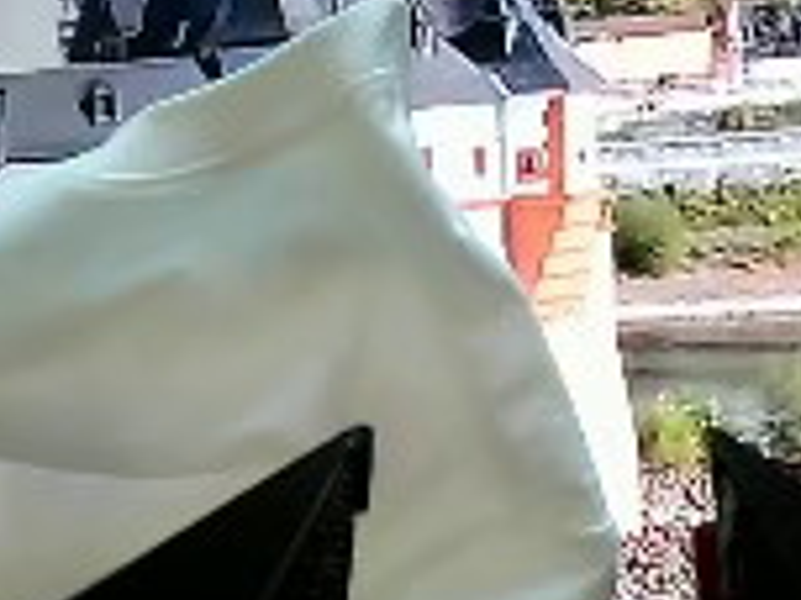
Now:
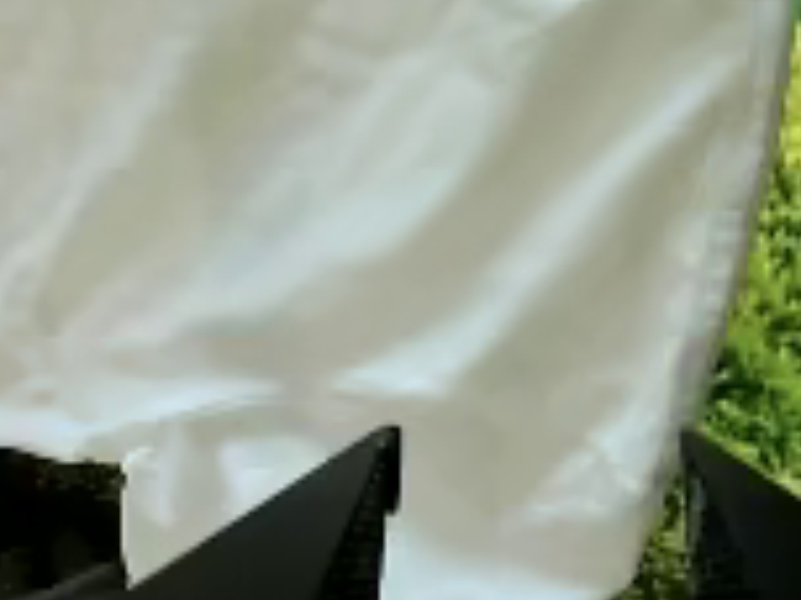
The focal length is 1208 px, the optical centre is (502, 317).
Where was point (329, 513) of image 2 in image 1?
on the gripper
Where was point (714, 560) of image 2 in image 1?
on the gripper
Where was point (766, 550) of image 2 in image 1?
on the gripper
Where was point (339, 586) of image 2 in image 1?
on the gripper
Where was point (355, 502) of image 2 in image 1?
on the gripper
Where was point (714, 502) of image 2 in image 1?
on the gripper
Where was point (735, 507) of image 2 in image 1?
on the gripper
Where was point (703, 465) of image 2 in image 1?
on the gripper
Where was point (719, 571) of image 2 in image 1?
on the gripper
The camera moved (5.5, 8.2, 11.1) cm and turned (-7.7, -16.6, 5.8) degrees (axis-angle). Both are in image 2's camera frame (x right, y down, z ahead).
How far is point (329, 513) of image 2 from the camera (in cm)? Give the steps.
Same point in image 1: it moves with the camera, so can't triangulate
Depth by eye ≈ 13.6 cm
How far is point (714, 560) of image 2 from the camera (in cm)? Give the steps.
Same point in image 1: it moves with the camera, so can't triangulate
Depth by eye ≈ 14.2 cm
